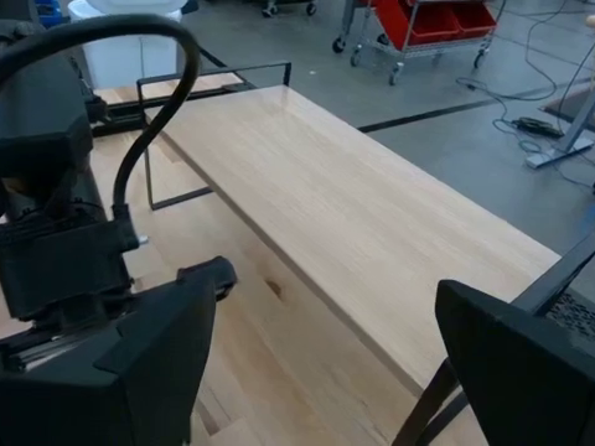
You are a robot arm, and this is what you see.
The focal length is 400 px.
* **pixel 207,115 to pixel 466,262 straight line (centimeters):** 30.9
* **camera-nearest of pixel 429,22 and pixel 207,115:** pixel 207,115
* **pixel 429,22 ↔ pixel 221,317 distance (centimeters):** 323.9
